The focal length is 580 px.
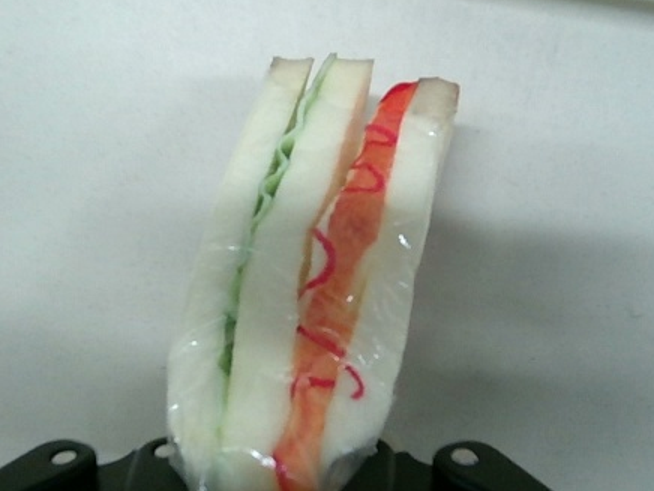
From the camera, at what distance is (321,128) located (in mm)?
132

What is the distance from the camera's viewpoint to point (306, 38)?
0.641 feet

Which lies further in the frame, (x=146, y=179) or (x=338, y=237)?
(x=146, y=179)

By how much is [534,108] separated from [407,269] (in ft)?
0.366

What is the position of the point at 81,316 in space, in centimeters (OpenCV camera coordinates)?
(-9.0, 2.6, 21.5)

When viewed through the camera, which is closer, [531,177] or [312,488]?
[312,488]

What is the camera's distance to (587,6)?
0.632 feet

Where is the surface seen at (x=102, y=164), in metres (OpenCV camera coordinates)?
(-0.079, -0.029, 0.204)

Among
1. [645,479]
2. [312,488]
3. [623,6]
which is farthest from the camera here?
[645,479]

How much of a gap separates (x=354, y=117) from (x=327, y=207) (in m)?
0.025

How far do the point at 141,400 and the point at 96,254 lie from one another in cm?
5.7

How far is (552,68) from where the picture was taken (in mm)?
196

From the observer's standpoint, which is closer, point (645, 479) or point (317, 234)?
point (317, 234)

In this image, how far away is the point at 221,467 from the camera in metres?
0.107

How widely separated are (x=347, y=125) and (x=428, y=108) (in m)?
0.019

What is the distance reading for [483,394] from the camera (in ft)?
0.721

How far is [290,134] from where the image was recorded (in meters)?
0.133

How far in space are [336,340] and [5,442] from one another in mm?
177

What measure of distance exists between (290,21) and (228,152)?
4.9cm

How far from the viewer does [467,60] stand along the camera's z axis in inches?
7.73

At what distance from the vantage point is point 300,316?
0.116m

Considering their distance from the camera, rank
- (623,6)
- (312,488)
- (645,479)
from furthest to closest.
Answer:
(645,479)
(623,6)
(312,488)

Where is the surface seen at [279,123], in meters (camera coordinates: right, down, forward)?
(-0.011, -0.029, 0.136)
